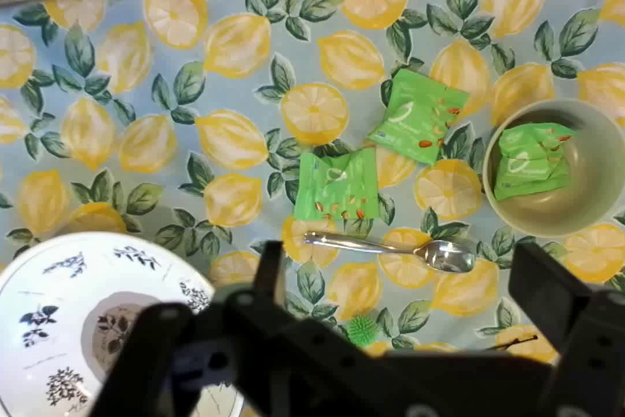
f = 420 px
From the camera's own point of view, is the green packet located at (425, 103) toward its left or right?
right
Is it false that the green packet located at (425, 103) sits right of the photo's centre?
no
